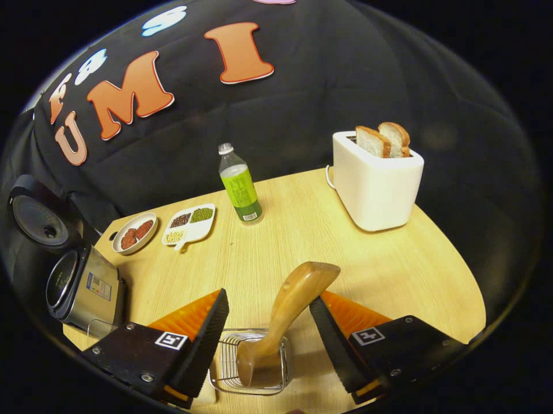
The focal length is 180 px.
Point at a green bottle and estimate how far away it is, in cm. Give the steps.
Pixel: (233, 167)
Endpoints: (224, 187), (250, 177)
Span in pixels = √((250 - 224)² + (187 - 177)²) = 28 px
True span ≈ 5.6 cm
Distance = focal length × true span / span in pixels = 180 × 5.6 / 28 = 36.0 cm
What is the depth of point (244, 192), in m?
0.369
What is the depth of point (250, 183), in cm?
37.4
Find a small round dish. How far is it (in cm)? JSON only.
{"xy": [148, 216], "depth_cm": 55.7}
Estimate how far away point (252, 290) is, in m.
0.276
